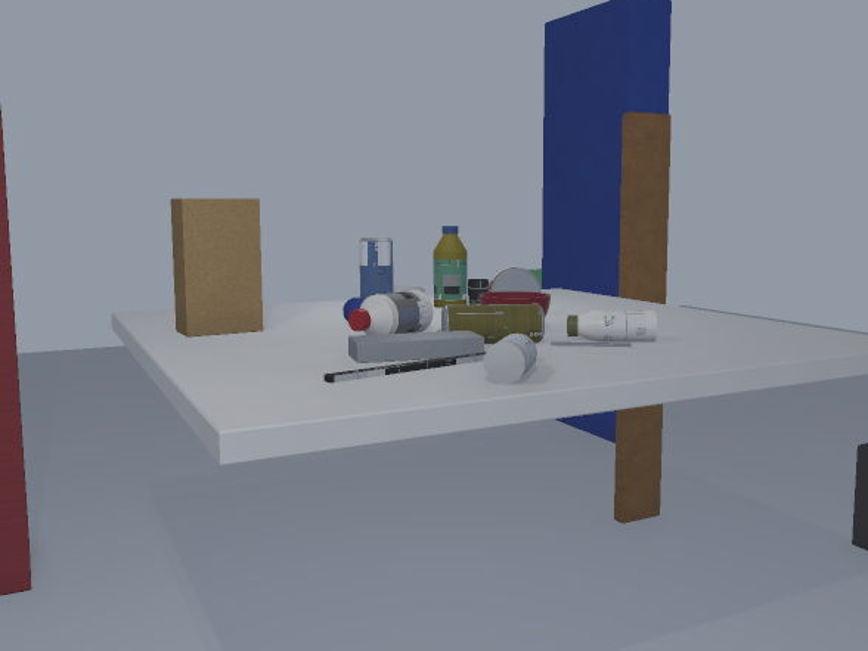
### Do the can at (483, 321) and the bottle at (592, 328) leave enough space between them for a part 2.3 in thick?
no

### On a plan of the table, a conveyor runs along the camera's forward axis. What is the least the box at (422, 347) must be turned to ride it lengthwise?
74°

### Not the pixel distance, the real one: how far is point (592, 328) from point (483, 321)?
6.0 in

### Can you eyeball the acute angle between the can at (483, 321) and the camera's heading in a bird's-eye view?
84°

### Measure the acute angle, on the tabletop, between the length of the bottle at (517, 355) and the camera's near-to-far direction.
18°

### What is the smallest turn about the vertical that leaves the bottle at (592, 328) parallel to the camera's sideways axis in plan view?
5°

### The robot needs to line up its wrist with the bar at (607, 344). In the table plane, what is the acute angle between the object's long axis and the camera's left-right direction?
9°

